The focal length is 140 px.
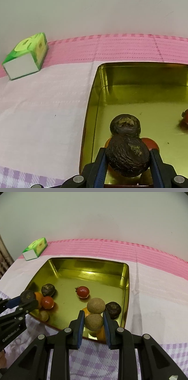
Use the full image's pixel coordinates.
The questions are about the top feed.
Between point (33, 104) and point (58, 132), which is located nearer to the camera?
point (58, 132)

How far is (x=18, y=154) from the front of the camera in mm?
191

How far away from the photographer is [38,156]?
0.184m

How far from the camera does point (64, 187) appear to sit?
0.066 m

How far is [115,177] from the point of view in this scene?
0.475 feet

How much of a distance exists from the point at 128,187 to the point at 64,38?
1.515ft

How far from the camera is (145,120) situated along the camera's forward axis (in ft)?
0.628

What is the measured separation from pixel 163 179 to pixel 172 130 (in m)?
0.128

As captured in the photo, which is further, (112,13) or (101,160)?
(112,13)

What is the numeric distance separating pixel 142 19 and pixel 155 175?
1.372 feet

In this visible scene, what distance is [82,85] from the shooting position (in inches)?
10.64

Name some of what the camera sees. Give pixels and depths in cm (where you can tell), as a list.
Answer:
- gold tray [162, 73]: 21.7 cm
- red fruit [150, 143]
- dark wrinkled fruit [127, 159]: 9.3 cm

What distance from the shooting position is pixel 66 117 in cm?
22.3

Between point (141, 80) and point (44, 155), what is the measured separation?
0.195m

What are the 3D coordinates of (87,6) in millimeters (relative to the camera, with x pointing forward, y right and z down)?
(374, -34, -262)

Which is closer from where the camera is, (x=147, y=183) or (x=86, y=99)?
(x=147, y=183)

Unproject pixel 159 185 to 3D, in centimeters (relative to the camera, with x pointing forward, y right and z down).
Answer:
(6.3, 3.5, 5.2)

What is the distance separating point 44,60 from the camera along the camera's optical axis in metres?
0.385
